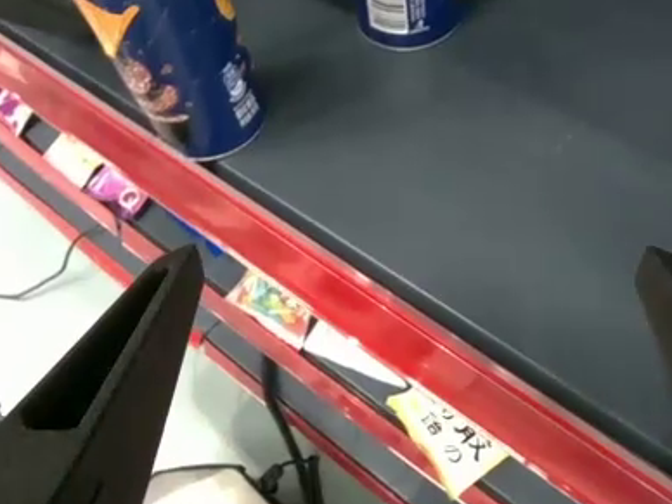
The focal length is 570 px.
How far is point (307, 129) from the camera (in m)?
0.314
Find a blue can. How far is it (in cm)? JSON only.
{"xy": [158, 14], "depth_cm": 23.2}
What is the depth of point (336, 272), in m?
0.275
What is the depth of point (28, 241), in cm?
142.4
